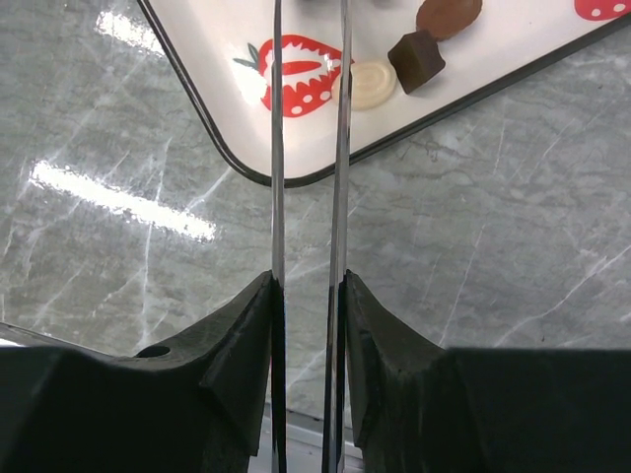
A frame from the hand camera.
**What's the depth to the strawberry-printed tray @ (215, 41), in m? Round it. Number only.**
0.22

**Determine whether the dark cube @ (417, 61) is narrower than 0.01 metres. Return a boolean.**
false

